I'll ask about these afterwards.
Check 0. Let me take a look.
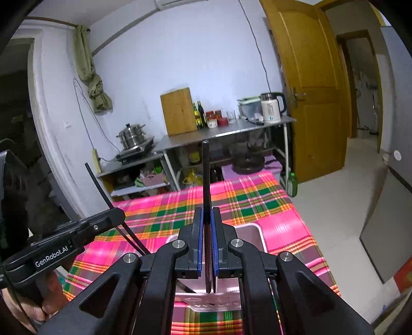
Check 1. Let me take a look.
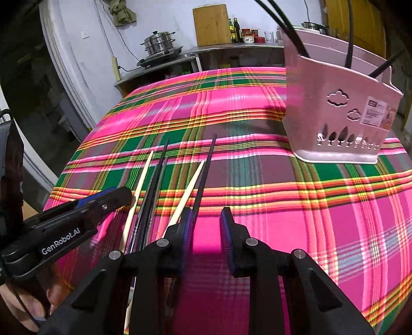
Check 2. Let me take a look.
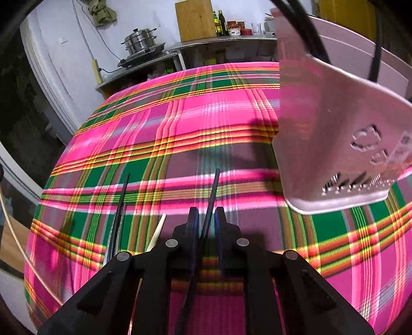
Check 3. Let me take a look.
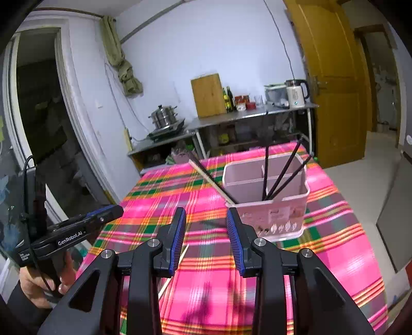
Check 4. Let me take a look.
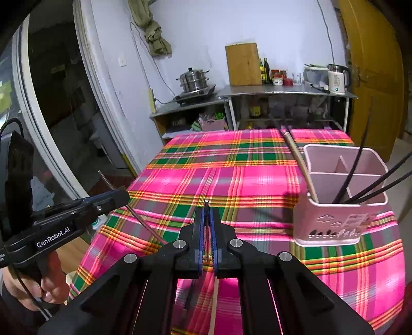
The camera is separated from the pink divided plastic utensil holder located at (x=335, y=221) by 0.16 metres.
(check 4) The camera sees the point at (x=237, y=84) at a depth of 1.37 metres.
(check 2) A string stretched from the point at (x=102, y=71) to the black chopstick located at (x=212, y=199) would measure 1.53 metres.
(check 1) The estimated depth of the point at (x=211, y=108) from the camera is 0.26 metres.
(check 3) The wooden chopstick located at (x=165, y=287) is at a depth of 0.25 metres.
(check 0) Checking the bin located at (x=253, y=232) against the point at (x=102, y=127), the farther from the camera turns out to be the point at (x=102, y=127).
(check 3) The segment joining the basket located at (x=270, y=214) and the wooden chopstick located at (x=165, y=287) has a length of 0.25 metres.
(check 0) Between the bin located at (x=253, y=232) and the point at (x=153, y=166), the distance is 1.24 metres.
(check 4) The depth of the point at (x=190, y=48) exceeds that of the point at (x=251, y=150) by 0.80 metres.
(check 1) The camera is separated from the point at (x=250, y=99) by 0.26 metres.
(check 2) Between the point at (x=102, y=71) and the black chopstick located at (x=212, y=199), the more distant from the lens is the point at (x=102, y=71).
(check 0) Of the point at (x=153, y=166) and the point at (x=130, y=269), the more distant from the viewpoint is the point at (x=153, y=166).
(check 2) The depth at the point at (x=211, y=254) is 0.11 metres.
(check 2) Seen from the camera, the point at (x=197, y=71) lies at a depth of 0.37 metres.
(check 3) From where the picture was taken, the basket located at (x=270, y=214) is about 0.25 metres away.
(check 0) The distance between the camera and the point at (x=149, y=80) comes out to 1.36 metres.
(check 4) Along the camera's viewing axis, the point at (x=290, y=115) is 1.31 metres out.
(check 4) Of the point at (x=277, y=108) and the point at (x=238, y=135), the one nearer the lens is the point at (x=238, y=135).
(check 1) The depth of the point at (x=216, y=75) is 0.42 metres.
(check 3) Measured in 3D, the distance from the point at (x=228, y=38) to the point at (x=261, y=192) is 1.72 metres.
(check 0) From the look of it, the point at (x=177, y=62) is 1.29 metres from the camera.
